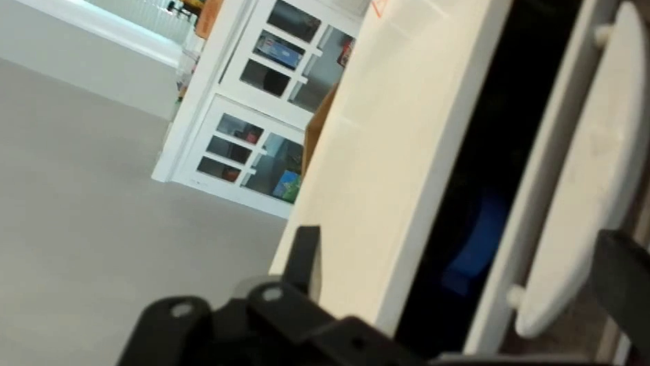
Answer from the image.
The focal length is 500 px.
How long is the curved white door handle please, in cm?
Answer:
12.1 cm
